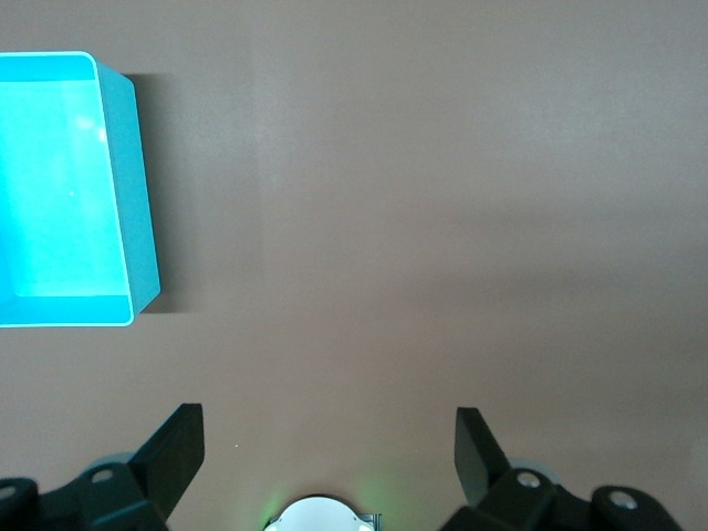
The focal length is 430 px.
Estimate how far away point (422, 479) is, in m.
0.71
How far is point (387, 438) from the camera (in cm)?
69.4
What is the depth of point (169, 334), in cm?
65.2
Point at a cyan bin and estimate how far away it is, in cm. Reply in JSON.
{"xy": [77, 242], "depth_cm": 62.0}
